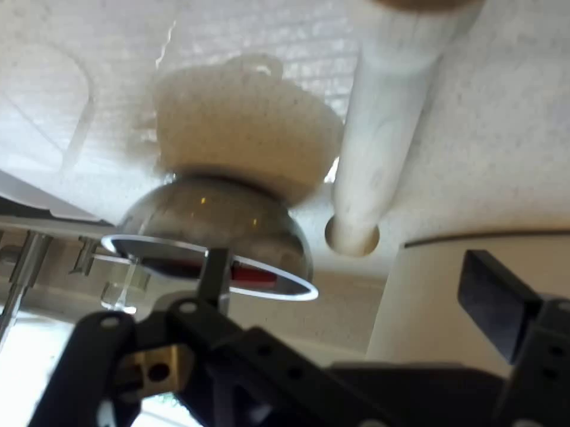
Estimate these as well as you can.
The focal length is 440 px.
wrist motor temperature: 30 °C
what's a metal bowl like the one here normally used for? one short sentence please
it's normally used for holding or mixing food.

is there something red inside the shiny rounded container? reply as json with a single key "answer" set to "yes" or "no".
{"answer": "yes"}

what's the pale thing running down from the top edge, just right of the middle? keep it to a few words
a pale wooden rod

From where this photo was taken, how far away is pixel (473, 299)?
Estimated at 15.5cm.

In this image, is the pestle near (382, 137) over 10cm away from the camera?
Yep

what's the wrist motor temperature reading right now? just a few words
30 °c

